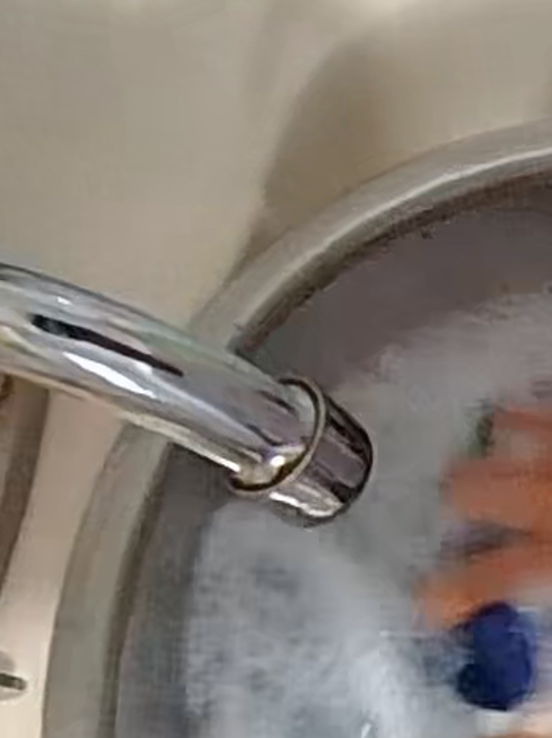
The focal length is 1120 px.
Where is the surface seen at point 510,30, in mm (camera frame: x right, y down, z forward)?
(103, -149, 478)

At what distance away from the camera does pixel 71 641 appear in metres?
0.359

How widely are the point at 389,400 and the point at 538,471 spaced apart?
0.068 m

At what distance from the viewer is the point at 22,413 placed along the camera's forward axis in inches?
14.62

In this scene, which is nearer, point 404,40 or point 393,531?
point 393,531

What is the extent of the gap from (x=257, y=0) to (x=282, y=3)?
0.036ft

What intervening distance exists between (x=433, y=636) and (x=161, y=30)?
269 mm

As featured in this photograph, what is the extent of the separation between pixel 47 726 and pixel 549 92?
12.86 inches

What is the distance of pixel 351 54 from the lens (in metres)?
0.479

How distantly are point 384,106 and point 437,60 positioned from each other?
3.1 centimetres

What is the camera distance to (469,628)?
40.6cm

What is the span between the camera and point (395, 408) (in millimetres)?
455

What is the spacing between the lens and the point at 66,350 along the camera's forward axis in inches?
7.33

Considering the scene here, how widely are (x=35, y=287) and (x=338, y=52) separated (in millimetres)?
323

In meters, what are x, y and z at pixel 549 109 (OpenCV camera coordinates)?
(0.124, -0.118, 0.495)

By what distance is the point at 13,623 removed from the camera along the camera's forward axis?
0.367 m

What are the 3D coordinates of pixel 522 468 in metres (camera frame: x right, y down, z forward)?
(0.094, 0.037, 0.429)

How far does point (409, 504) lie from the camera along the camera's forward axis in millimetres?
434

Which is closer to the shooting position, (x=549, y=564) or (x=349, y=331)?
(x=549, y=564)

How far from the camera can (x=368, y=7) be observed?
0.476 m
